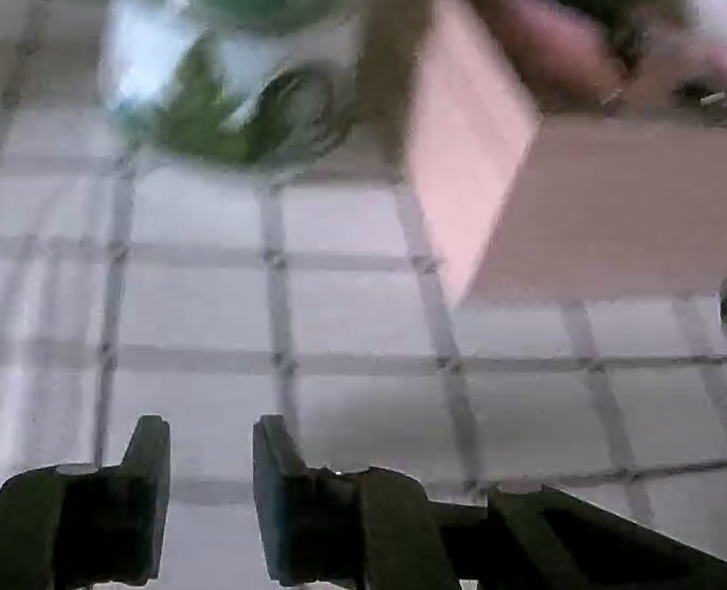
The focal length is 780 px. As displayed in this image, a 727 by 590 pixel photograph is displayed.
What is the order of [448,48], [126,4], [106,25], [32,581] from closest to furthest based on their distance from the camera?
[32,581]
[126,4]
[448,48]
[106,25]

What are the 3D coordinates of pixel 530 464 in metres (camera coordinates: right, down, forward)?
(0.045, 0.045, 0.200)

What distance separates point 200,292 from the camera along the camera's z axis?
0.213 metres

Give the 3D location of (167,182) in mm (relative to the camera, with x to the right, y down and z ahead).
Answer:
(-62, -36, 240)

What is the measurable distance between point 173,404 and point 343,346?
50 millimetres

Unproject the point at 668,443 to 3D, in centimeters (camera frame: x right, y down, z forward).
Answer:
(9.2, 4.4, 21.6)

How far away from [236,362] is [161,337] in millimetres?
21

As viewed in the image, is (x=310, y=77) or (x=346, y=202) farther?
(x=346, y=202)

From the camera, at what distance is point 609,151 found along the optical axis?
0.197 m

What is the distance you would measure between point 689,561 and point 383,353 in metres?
0.140

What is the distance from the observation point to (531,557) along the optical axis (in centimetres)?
7.9

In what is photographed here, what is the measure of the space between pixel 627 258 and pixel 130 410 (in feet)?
0.496

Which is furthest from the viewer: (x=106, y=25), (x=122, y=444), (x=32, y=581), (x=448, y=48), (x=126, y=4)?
(x=106, y=25)

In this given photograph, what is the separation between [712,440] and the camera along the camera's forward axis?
220 mm

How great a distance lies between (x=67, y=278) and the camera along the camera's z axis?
20.5cm

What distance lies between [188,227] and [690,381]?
0.548 ft

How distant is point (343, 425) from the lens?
19.5 cm

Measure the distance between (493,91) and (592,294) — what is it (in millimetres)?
74

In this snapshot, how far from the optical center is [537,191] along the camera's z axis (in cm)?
20.2

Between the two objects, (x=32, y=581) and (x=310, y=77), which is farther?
(x=310, y=77)

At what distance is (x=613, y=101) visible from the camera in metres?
0.250

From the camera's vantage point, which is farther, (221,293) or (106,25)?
(106,25)

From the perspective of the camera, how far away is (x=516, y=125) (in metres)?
0.197
